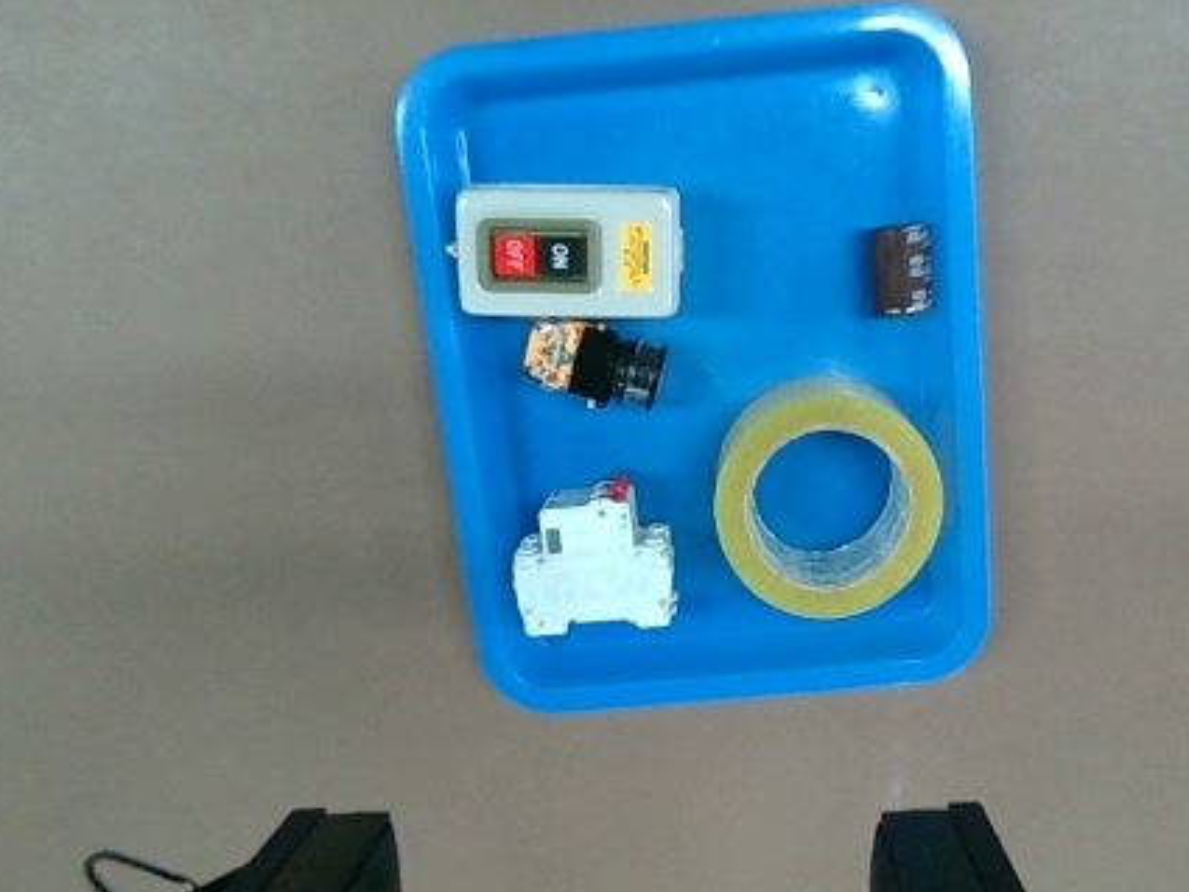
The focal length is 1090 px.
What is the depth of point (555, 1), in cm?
50.8
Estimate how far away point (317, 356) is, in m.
0.553
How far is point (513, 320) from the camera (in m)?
0.536
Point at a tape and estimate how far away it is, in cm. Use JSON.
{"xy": [843, 583], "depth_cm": 53.8}
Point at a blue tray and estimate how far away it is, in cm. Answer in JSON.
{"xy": [804, 130], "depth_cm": 52.1}
